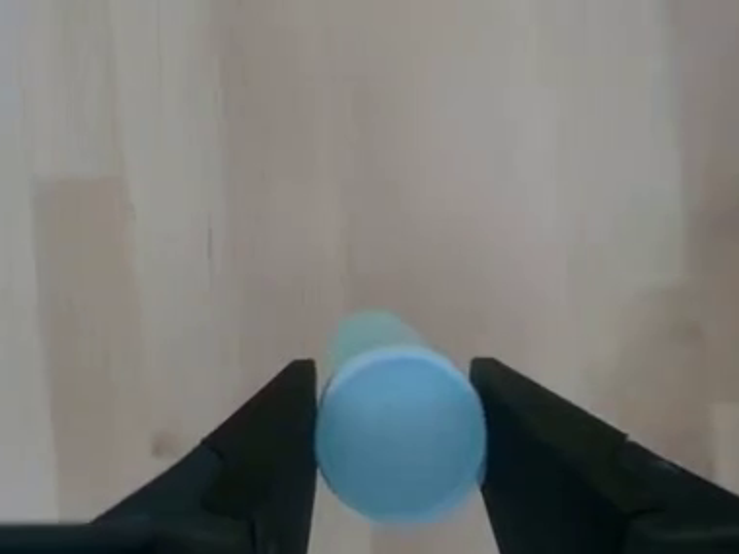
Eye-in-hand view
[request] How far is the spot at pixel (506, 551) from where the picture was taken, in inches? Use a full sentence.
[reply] The distance from the camera to the spot at pixel (506, 551) is 3.6 inches.
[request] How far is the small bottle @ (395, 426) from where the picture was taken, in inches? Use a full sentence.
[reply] The distance from the camera to the small bottle @ (395, 426) is 3.6 inches.
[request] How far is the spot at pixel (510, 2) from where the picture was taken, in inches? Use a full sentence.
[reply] The distance from the camera to the spot at pixel (510, 2) is 10.5 inches.
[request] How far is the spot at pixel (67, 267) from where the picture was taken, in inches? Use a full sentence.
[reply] The distance from the camera to the spot at pixel (67, 267) is 11.0 inches.
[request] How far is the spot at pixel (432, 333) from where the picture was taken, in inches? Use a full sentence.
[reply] The distance from the camera to the spot at pixel (432, 333) is 10.5 inches.
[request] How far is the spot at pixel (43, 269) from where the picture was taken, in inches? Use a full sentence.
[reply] The distance from the camera to the spot at pixel (43, 269) is 11.0 inches.
